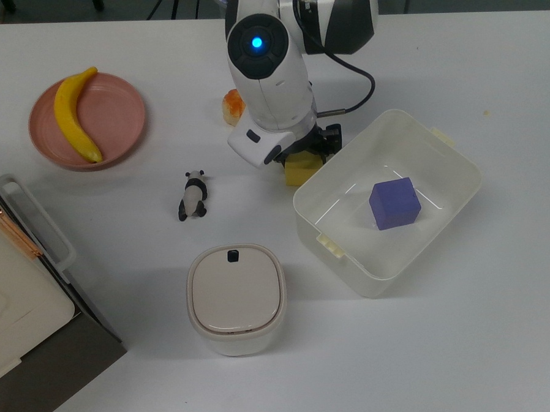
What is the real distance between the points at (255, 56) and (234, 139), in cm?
16.4
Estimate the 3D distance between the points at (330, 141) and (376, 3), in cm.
23.4
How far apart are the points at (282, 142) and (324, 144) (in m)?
0.17
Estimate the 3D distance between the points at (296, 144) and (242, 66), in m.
0.20
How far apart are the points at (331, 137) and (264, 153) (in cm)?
15.3
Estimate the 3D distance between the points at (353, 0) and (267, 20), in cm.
10.8
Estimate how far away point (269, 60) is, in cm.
59.2
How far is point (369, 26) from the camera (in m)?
0.65
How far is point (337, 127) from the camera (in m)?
0.83
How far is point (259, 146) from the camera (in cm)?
72.5
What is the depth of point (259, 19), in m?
0.60
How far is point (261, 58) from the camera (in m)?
0.59
